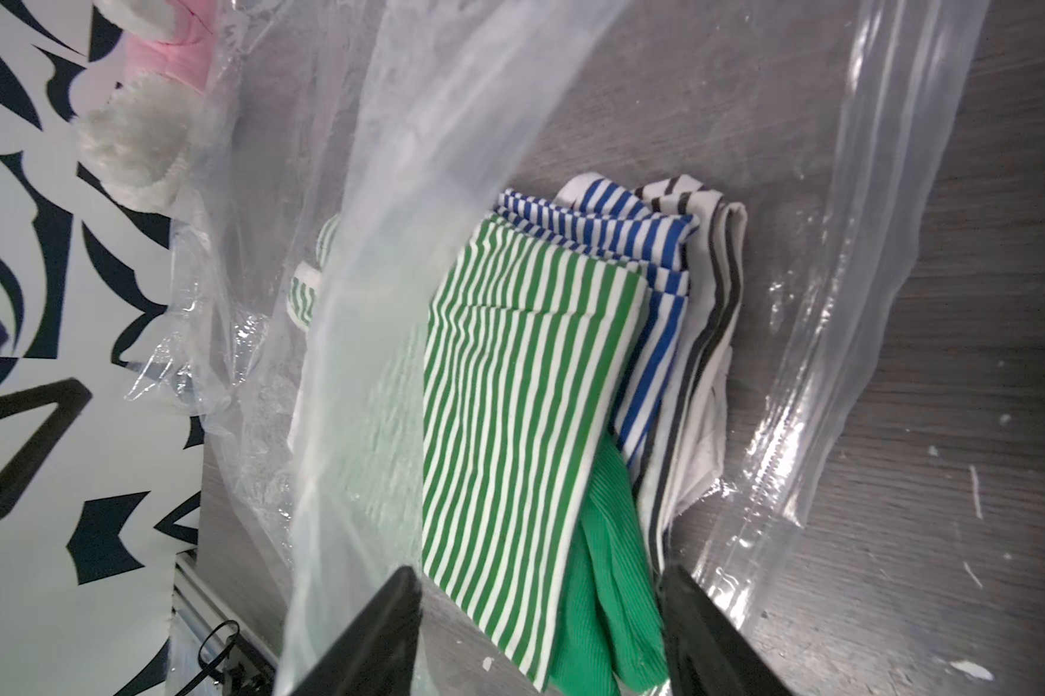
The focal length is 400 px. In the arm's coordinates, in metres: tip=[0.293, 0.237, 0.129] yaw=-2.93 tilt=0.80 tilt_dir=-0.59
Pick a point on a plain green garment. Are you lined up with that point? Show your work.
Plain green garment: pixel (610, 627)
Spot straight below the gripper: (679, 504)
Error right in the picture: about -0.026 m
Error up in the picture: about -0.049 m
Picture right, in the arm's axes = (cos(yaw), sin(yaw)) = (cos(-2.93), sin(-2.93)) = (-0.978, -0.210)
Picture up, in the arm's axes = (-sin(yaw), cos(yaw)) = (0.210, -0.978)
Move = error right * picture right + error up * picture up = -0.026 * (-0.978, -0.210) + (-0.049) * (0.210, -0.978) = (0.015, 0.053) m
Target = tip + move = (0.293, 0.237) + (0.015, 0.053) = (0.308, 0.290) m
Length of the move = sqrt(0.015^2 + 0.053^2) = 0.055 m
Lined up (within 0.02 m)? 0.055 >= 0.02, so no
